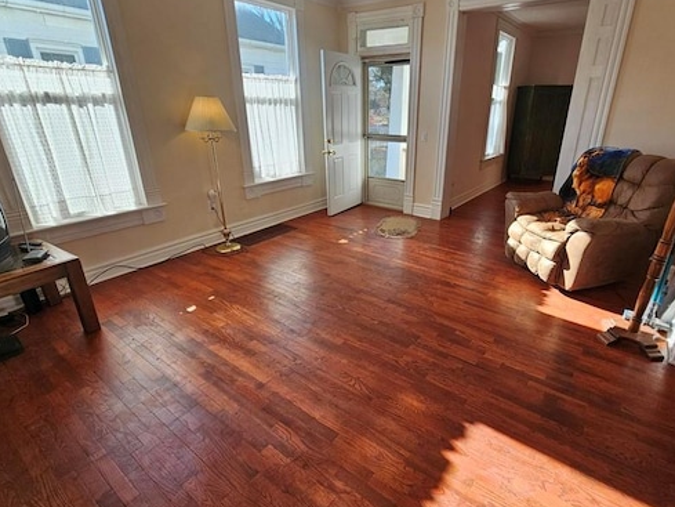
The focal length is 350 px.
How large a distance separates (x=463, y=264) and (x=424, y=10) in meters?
2.90

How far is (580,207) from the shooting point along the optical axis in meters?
2.98

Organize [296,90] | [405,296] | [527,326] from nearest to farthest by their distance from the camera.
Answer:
[527,326] < [405,296] < [296,90]

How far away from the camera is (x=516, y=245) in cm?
292

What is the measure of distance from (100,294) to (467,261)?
307 cm

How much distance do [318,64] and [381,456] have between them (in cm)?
430

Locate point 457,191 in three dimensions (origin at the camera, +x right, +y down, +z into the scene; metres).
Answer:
(1.78, -0.91, 4.92)

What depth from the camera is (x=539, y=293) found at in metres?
2.61

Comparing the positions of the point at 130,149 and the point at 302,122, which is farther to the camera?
the point at 302,122

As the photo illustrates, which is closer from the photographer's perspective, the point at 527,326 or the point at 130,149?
the point at 527,326

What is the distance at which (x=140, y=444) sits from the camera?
1.63 m

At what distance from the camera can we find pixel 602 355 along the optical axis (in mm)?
1925

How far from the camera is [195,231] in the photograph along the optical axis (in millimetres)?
3688

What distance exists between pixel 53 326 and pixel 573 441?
10.2 ft

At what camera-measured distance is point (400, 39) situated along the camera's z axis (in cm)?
415

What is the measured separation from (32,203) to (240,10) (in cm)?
253

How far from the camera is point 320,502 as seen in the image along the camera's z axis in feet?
4.37

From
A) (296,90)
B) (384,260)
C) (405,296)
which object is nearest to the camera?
(405,296)

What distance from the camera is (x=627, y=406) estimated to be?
1590 millimetres

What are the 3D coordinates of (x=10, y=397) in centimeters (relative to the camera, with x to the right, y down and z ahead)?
(-161, 71, 194)

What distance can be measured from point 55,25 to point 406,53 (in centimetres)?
327

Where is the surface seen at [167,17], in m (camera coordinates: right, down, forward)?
(-1.38, -1.97, 3.07)
